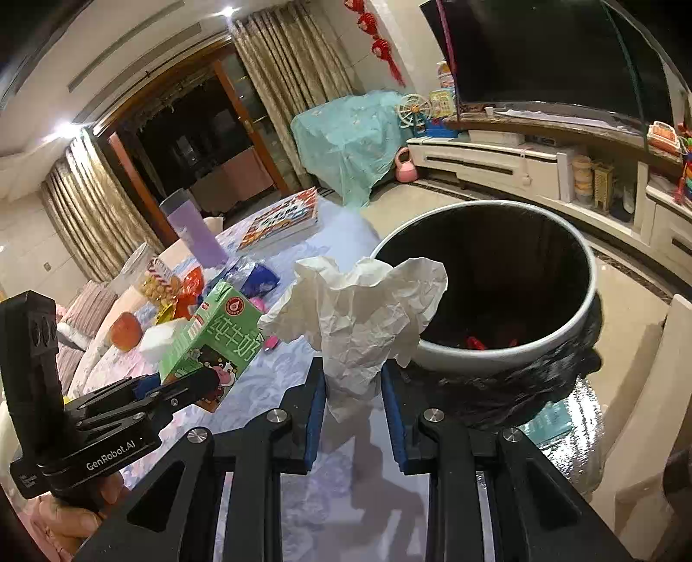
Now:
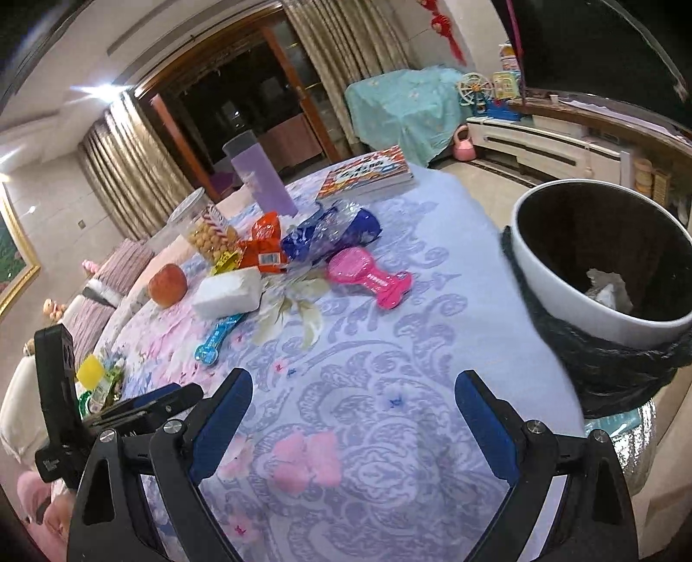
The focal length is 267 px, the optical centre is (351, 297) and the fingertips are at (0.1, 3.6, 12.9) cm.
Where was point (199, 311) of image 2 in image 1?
[144, 357]
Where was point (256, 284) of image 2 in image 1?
[182, 333]
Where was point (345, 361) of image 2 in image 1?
[238, 392]
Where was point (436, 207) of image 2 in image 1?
[328, 251]
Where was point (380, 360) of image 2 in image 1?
[260, 391]
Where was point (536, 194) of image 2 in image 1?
[422, 223]
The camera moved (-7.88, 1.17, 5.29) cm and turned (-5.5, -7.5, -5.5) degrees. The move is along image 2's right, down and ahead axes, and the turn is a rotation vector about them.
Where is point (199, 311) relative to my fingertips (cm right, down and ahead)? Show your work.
In image 1: (144, 357)
Lens distortion: too large to triangulate
Depth by eye: about 27.0 cm
Right of the camera: about -17.5 cm
Down from the camera: about 1.6 cm
Offset = (right, down, depth) - fingertips = (-17.5, 1.6, 27.0) - (0.1, 3.6, 12.9) = (-17.6, -2.0, 14.1) cm
Between the fingers? no
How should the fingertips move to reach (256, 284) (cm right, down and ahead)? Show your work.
In image 1: (182, 333)
Lens distortion: too large to triangulate
Depth by eye: about 28.1 cm
Right of the camera: about -10.5 cm
Down from the camera: about -1.4 cm
Offset = (right, down, depth) - fingertips = (-10.5, -1.4, 28.1) - (0.1, 3.6, 12.9) = (-10.6, -5.0, 15.2) cm
Between the fingers? no
